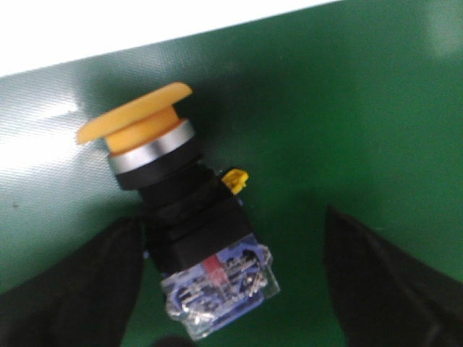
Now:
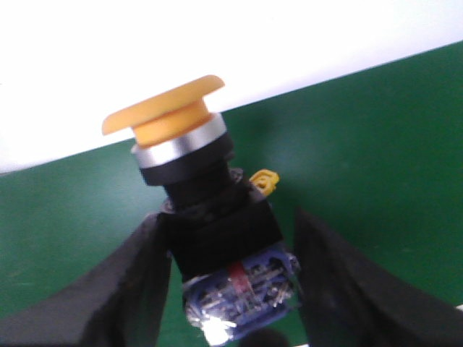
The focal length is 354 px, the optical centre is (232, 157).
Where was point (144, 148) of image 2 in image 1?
moved
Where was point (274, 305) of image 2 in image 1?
moved
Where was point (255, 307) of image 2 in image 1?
moved
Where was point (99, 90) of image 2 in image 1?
out of view
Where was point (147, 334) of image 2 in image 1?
on the gripper
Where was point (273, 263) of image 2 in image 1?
moved
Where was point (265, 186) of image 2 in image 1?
moved
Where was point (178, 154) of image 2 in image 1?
moved
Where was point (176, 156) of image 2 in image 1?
moved
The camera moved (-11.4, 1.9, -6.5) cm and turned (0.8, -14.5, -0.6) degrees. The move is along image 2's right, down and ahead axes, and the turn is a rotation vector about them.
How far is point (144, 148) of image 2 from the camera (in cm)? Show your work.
Same point in image 1: it moved, so can't triangulate
Estimated depth: about 10.8 cm
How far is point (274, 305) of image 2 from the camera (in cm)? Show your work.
Same point in image 1: it moved, so can't triangulate
Estimated depth: about 11.3 cm
